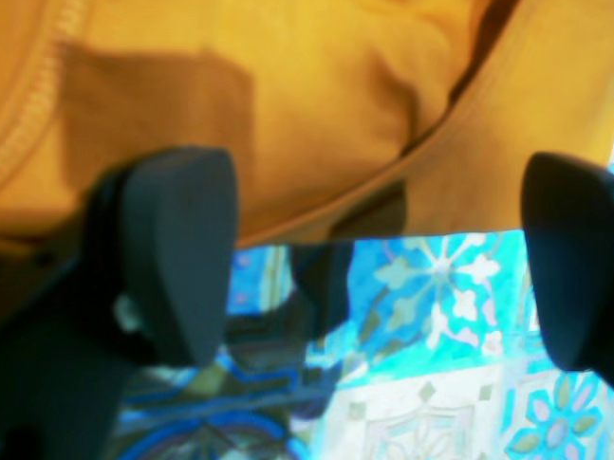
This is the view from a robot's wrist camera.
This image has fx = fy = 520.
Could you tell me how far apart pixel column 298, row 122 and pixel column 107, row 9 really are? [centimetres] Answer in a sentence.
The distance is about 5.2 cm.
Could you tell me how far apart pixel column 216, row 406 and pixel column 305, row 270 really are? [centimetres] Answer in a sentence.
The distance is about 5.5 cm.
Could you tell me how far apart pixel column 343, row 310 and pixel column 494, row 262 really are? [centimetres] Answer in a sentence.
The distance is about 7.6 cm.
